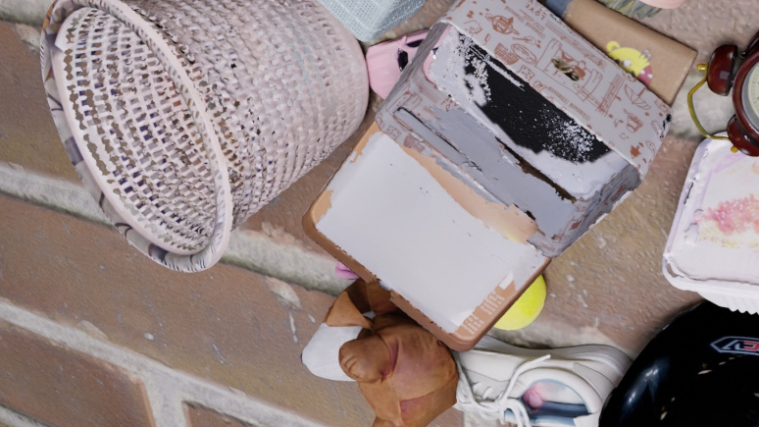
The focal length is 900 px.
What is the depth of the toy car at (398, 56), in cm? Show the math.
Opposite edges: (426, 29), (380, 98)
Real span: about 6.8 cm
Span in the image = sqrt((426 - 380)^2 + (98 - 29)^2) = 83 px
Depth = focal length * real span / span in the image = 900 * 6.8 / 83 = 73.7 cm
